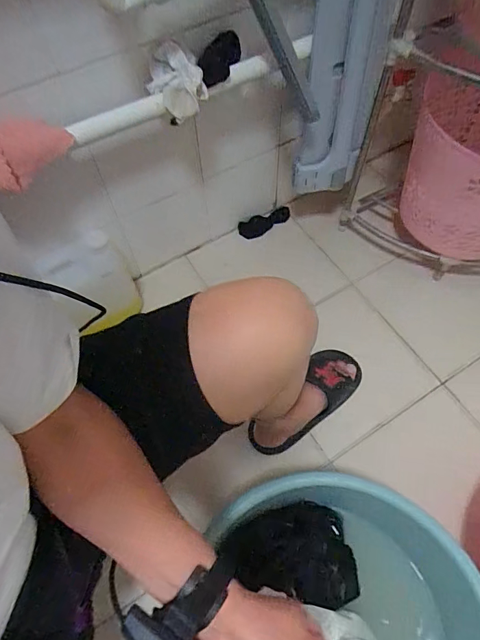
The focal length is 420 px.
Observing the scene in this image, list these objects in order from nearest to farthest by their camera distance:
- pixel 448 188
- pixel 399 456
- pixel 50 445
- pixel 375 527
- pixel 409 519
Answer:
pixel 50 445 < pixel 409 519 < pixel 375 527 < pixel 448 188 < pixel 399 456

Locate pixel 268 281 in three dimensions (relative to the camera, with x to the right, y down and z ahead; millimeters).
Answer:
(29, -39, 424)

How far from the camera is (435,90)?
0.859 meters

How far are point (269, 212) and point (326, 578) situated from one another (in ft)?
2.663

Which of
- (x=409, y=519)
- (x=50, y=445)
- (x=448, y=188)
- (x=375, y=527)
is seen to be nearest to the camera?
(x=50, y=445)

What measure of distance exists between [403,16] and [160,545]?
0.806m

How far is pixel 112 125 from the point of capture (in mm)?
673

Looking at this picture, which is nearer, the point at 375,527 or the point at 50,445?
the point at 50,445

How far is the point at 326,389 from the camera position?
80.7 centimetres

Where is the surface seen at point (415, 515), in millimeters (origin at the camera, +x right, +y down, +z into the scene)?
(258, 289, 613)

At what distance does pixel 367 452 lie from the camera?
949mm

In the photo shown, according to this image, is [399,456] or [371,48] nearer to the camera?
[371,48]

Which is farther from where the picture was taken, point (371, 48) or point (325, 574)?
point (371, 48)

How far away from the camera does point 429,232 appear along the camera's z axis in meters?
0.906

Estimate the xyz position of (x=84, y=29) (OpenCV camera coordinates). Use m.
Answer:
(-0.203, -0.379, 0.541)

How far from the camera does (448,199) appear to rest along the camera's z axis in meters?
0.806

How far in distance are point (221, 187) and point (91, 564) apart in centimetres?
78.9

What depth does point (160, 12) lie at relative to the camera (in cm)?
58.6

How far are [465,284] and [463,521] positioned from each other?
52.6 cm

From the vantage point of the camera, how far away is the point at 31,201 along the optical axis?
2.384ft

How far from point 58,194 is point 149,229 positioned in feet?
0.856

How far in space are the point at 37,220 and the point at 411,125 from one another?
0.894m

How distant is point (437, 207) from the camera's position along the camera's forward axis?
84.7cm
